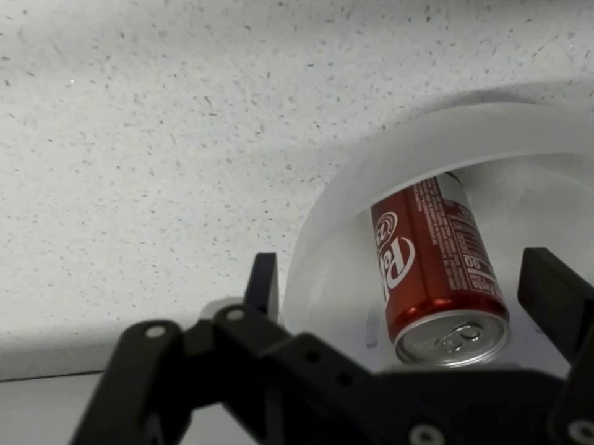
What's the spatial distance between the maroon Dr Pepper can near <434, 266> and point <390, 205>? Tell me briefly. About 5.1 cm.
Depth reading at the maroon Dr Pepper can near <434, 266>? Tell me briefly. Estimated at 21.0 cm.
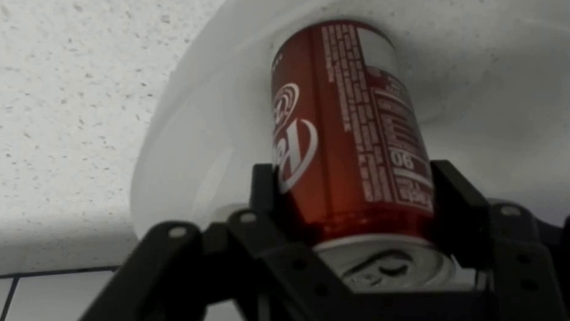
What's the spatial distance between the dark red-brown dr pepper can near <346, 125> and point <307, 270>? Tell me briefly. About 6.8 cm.
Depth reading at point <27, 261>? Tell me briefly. Estimated at 35.0 cm.
